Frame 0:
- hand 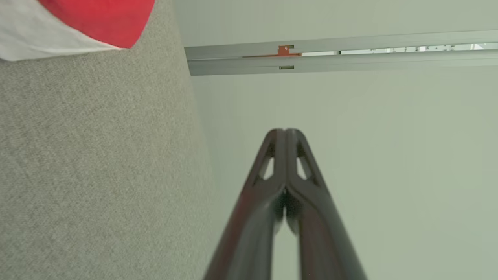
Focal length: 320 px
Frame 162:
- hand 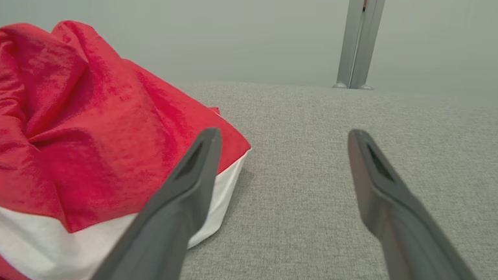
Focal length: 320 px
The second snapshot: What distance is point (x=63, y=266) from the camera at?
7.2 in
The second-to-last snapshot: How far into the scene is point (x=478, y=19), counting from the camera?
23.6 in
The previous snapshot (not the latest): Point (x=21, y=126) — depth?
6.8 in
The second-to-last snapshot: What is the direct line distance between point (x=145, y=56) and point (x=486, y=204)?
38.7 in
